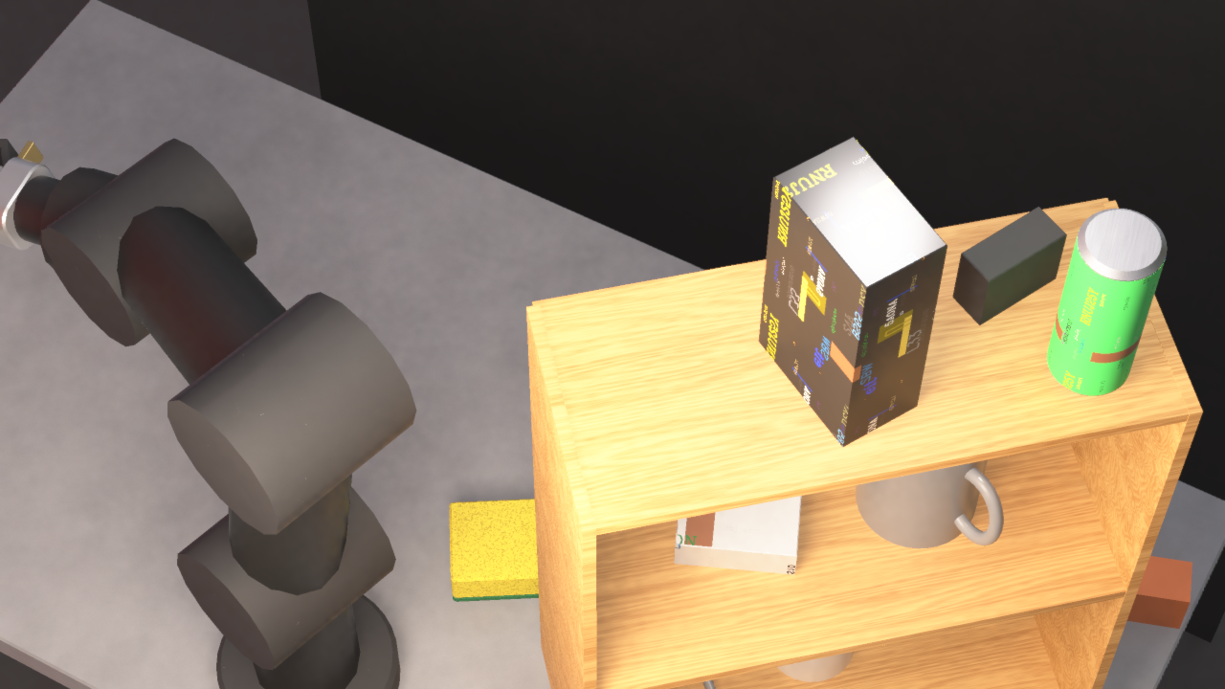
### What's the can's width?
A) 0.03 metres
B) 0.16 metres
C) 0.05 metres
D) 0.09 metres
C

